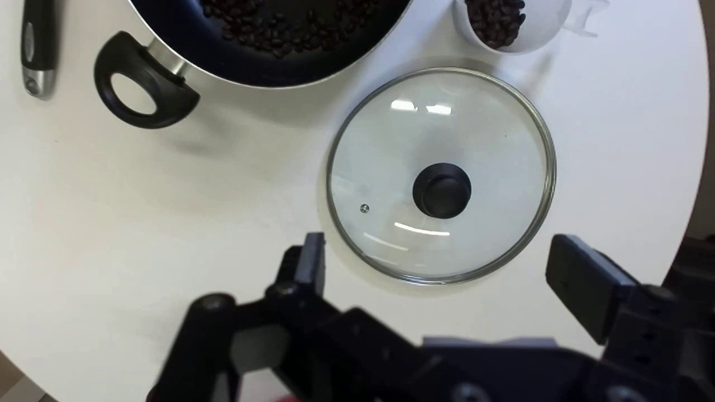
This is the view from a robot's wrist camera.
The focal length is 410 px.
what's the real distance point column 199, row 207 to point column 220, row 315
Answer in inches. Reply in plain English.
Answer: About 16.2 inches.
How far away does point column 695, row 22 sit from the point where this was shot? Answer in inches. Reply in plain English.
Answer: About 15.7 inches from the camera.
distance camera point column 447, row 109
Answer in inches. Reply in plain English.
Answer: It's about 17.1 inches away.
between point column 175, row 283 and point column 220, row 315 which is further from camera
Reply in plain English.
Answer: Point column 175, row 283 is the farther one.
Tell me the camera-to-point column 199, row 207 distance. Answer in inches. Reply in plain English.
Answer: Around 19.1 inches.
